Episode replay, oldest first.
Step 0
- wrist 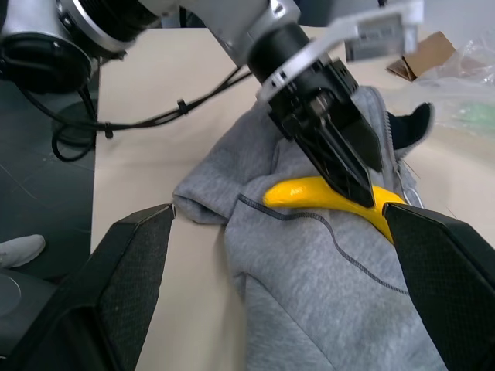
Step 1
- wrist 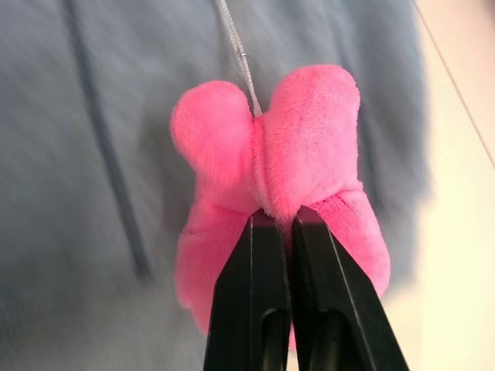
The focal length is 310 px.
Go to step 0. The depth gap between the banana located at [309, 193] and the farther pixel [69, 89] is 4.7 cm.
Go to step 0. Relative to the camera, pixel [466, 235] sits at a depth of 6.9 cm.
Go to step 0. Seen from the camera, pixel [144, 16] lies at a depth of 22.7 cm.
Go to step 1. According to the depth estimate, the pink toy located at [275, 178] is 8.6 cm from the camera.
